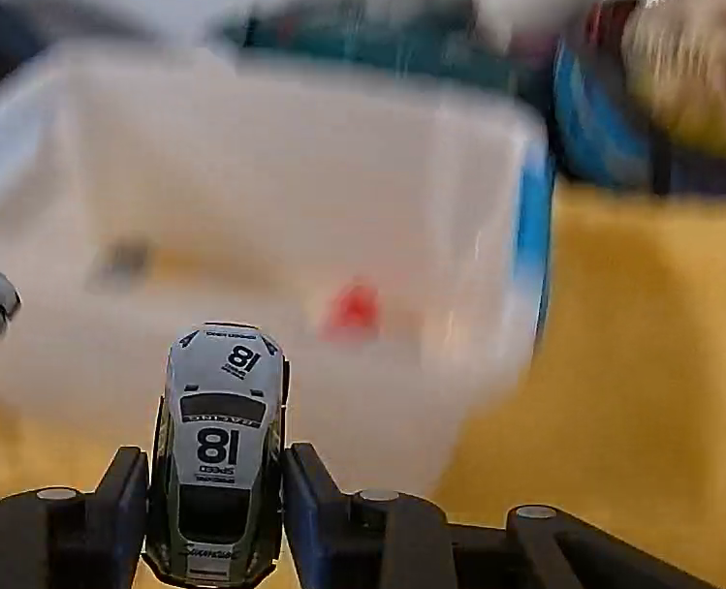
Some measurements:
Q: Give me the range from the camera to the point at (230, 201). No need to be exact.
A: approx. 40 centimeters
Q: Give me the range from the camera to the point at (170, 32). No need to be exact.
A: approx. 92 centimeters
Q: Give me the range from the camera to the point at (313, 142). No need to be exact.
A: approx. 36 centimeters
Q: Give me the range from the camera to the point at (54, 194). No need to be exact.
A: approx. 38 centimeters
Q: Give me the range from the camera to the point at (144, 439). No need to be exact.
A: approx. 31 centimeters
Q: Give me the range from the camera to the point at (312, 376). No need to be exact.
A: approx. 24 centimeters
